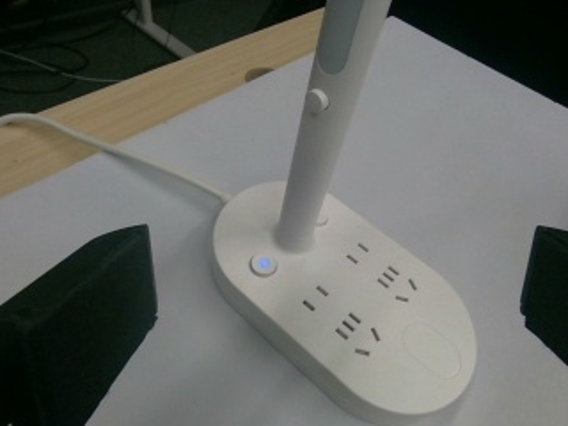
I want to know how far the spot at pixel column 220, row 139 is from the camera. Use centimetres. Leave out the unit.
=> 33.9
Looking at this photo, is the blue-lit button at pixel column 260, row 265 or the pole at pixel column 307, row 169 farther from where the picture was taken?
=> blue-lit button
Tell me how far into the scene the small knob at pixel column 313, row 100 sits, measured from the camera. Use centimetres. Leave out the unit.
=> 15.5
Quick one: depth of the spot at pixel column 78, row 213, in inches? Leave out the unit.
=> 10.8
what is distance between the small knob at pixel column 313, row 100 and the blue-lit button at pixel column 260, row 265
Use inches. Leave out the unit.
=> 4.3
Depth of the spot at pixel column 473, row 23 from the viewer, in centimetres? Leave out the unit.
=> 56.6
